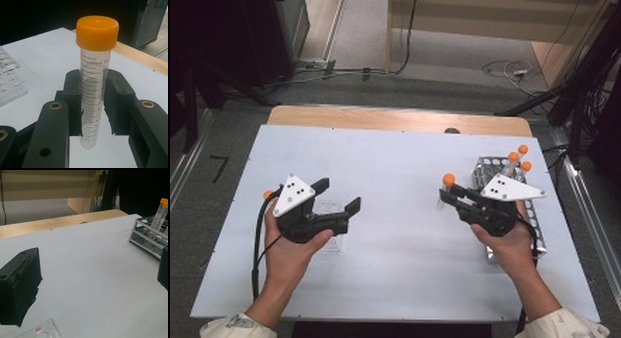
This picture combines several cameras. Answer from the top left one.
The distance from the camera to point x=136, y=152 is 7cm.
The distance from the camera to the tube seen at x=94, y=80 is 8cm.
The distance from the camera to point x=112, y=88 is 8cm.
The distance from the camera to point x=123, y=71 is 39cm.
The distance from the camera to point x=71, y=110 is 8cm.
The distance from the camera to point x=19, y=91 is 33cm.
